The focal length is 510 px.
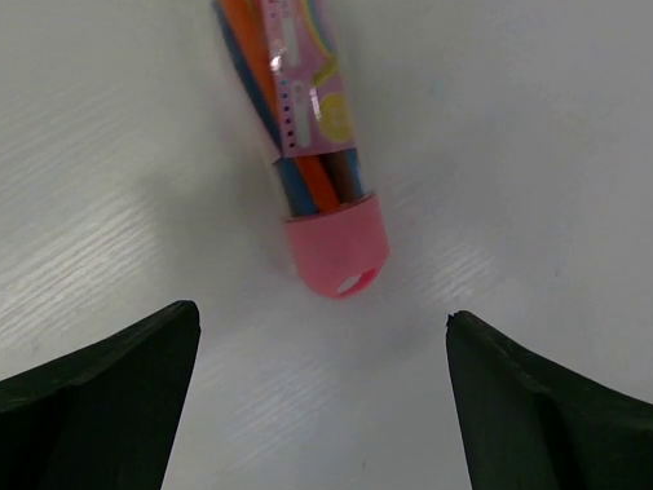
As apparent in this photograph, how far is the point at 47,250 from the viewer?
0.219 m

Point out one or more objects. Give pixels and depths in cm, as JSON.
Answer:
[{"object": "pink tube", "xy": [301, 127], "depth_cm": 19.4}, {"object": "table", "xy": [547, 101], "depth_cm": 25.4}]

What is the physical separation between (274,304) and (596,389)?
17.3cm

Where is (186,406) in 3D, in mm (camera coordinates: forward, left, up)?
(240, 66, -77)

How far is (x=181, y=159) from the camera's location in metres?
0.224

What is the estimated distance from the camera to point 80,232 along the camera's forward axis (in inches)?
8.68

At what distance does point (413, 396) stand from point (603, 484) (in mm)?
210

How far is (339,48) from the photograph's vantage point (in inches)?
9.08

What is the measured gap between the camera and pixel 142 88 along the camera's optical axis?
217mm

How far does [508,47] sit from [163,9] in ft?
0.523

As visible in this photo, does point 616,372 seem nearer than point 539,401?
No

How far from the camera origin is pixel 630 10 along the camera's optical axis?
0.256 metres

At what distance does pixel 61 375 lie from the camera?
89 millimetres

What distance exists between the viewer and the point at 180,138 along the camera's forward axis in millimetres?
223

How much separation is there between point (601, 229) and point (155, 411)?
0.249m

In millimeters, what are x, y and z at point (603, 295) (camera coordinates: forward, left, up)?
(278, -155, -28)

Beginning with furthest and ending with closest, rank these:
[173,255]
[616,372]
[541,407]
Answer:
[616,372] > [173,255] > [541,407]

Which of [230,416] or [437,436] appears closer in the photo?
[230,416]
